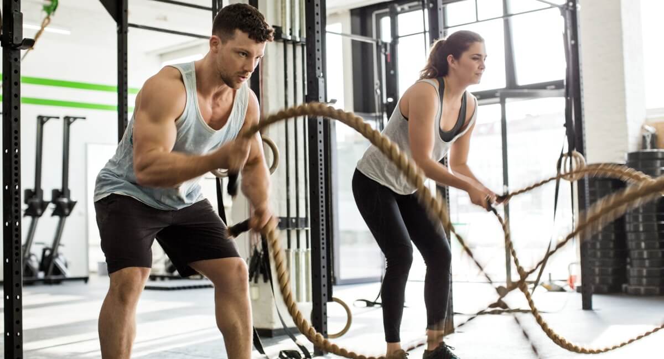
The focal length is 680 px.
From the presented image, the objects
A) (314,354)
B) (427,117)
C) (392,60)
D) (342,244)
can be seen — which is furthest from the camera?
(342,244)

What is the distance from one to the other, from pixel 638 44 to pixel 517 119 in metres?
1.53

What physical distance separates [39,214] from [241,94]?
765 cm

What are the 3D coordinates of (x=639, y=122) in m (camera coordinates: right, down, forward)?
(2.97, -0.55, 6.57)

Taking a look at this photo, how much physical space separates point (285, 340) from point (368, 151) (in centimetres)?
168

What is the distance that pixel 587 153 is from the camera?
6.56 meters

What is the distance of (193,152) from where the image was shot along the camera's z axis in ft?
7.03

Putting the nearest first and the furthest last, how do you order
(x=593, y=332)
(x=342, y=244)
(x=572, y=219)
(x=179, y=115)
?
(x=179, y=115)
(x=593, y=332)
(x=572, y=219)
(x=342, y=244)

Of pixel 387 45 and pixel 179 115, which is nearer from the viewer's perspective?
pixel 179 115

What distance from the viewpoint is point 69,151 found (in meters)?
10.1

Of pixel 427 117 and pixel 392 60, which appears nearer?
pixel 427 117

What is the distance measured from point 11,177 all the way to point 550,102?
20.3ft

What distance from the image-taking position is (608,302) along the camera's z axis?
5.56m

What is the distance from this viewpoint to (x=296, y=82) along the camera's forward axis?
4.37 metres

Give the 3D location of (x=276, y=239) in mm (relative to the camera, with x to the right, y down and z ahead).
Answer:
(-144, 156, 1779)

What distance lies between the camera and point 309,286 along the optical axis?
4344mm

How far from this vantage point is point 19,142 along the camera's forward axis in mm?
2699

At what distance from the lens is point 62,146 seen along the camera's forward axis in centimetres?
1002

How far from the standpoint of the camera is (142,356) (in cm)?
364

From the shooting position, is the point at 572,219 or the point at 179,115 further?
the point at 572,219

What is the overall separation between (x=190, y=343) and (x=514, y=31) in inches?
214

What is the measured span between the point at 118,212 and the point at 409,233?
1235mm

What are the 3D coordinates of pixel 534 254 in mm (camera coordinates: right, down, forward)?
(2342, 865, 7887)
